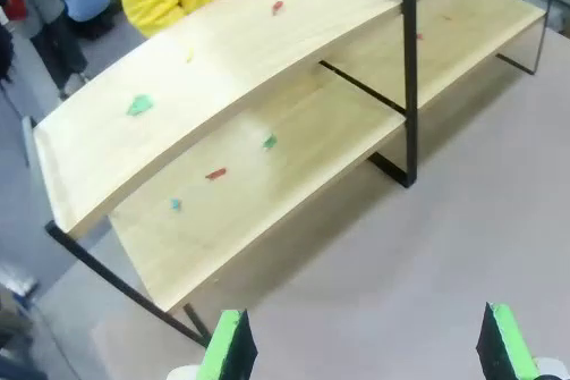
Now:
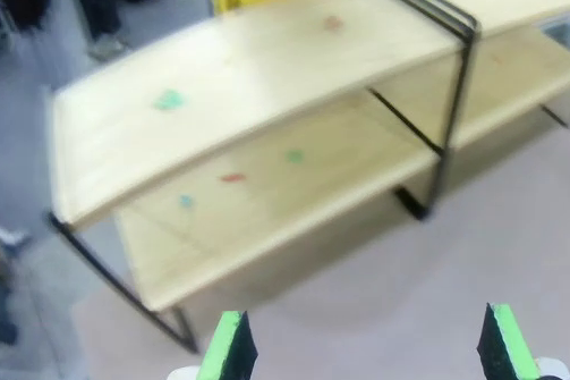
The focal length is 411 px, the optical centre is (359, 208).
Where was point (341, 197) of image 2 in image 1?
[320, 172]
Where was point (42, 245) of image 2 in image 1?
[52, 287]
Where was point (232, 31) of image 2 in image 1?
[187, 31]
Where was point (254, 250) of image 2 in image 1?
[246, 235]
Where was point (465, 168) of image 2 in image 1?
[439, 129]
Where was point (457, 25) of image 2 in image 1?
out of view
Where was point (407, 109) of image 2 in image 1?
[370, 80]
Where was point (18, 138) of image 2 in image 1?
[7, 193]
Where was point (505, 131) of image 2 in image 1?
[472, 87]
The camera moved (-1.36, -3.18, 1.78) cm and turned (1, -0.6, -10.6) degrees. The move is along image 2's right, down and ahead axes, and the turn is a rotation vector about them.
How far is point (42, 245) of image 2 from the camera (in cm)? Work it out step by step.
Same point in image 1: (52, 287)
Lens distortion: too large to triangulate
Depth by eye ≈ 152.9 cm
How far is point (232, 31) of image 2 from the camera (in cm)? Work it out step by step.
Same point in image 1: (187, 31)
Lens distortion: too large to triangulate
Depth by eye ≈ 39.7 cm
